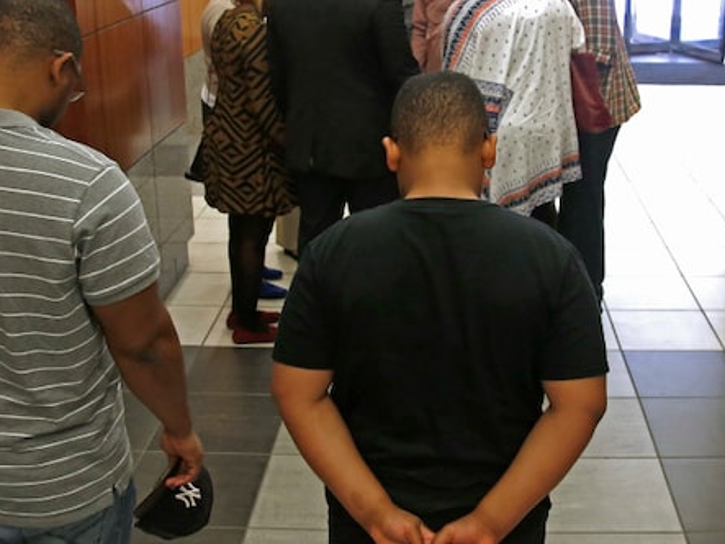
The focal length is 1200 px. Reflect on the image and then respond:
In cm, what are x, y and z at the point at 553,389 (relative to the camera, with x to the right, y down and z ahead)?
(29, 18, 184)

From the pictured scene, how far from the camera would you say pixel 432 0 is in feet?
14.2

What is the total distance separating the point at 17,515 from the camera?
2112 mm

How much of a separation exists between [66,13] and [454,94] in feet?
2.30

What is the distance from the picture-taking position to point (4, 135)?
1.96 m

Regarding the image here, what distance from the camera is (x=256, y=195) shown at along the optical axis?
4.89 m

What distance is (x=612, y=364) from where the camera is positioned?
4823mm

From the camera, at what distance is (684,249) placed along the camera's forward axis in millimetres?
6318

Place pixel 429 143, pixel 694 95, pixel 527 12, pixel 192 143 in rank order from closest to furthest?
pixel 429 143 → pixel 527 12 → pixel 192 143 → pixel 694 95

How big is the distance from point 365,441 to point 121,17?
3.46 m

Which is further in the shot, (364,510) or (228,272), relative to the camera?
(228,272)

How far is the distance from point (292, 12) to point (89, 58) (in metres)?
0.78

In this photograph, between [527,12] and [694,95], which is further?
[694,95]

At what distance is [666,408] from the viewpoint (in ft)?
14.4

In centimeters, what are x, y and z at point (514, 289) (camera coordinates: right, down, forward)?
(23, 3, 177)

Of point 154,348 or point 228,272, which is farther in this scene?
point 228,272

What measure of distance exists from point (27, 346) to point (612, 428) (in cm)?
269

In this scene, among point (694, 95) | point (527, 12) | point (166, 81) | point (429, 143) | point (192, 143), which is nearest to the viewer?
point (429, 143)

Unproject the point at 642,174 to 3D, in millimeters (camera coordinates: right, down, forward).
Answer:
(1898, -662, 8045)

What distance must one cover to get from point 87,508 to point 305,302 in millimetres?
615

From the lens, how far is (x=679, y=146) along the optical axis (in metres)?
8.92

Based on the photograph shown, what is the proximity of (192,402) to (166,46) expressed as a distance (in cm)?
195

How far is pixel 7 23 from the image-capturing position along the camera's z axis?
203 centimetres
